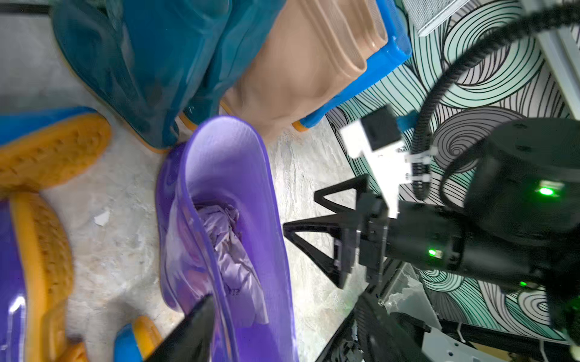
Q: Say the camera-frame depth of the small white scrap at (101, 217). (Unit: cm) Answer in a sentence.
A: In camera coordinates, the small white scrap at (101, 217) has a depth of 28.5 centimeters.
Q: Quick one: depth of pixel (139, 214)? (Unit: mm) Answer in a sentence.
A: From the viewpoint of this photo, pixel (139, 214) is 308 millimeters away.
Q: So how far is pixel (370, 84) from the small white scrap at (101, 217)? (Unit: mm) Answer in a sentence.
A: The distance separating pixel (370, 84) and the small white scrap at (101, 217) is roughly 477 millimeters.
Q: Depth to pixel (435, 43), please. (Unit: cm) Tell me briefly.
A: Pixel (435, 43) appears at a camera distance of 43.6 centimeters.
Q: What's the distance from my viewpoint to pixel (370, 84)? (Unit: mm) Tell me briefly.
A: Pixel (370, 84) is at a depth of 376 millimeters.
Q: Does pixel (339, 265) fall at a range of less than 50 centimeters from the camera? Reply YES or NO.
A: YES
